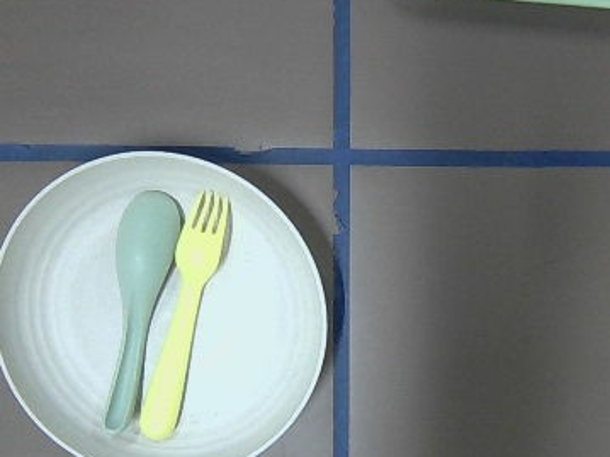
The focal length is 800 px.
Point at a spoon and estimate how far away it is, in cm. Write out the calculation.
Position in the image: (148, 228)
Opposite edges: (105, 421), (157, 191)
Span in the image = sqrt((157 - 105)^2 + (421 - 191)^2) = 236 px
Physical span ≈ 14.7 cm
Depth = focal length * physical span / span in the image = 800 * 14.7 / 236 = 49.8 cm
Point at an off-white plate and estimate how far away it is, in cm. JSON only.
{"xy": [55, 306], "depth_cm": 48.5}
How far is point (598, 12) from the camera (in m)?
0.46
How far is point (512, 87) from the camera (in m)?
0.47
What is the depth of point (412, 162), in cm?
47.6
